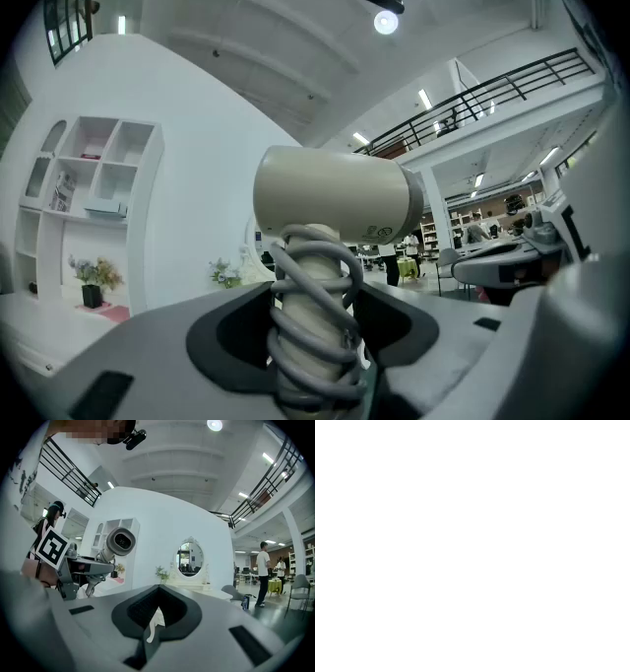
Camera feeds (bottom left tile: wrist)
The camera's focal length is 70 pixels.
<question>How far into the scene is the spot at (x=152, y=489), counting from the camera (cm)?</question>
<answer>404.4</answer>
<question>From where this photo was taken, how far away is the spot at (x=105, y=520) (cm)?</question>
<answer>167.7</answer>
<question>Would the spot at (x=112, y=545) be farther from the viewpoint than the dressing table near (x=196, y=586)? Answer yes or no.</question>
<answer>No</answer>
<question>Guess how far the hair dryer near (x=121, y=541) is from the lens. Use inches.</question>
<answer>6.5</answer>
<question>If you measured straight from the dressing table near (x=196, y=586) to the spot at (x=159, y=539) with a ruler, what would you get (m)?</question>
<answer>1.005</answer>
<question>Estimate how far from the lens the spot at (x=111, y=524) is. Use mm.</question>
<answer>1414</answer>
